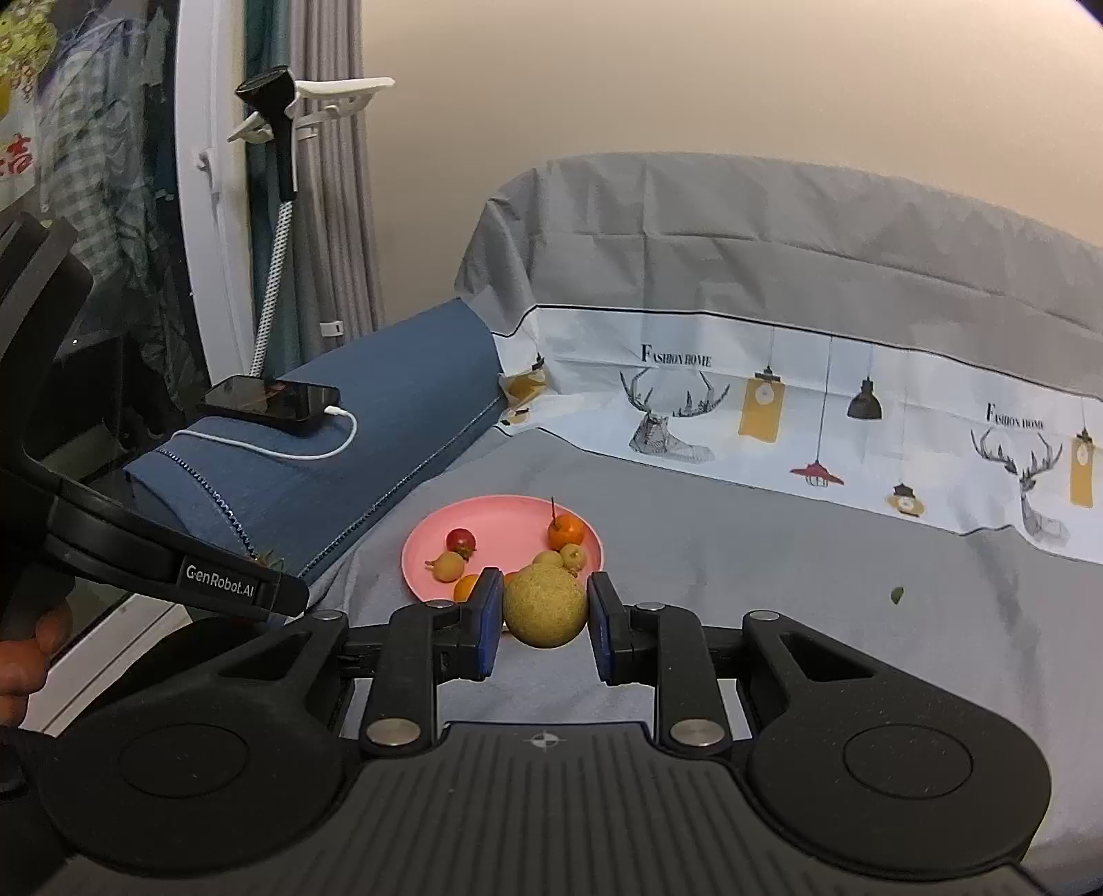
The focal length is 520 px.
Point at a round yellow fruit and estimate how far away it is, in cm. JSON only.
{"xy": [543, 605], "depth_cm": 12.7}
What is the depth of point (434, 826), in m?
0.042
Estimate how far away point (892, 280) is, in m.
0.643
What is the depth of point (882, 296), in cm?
65.4
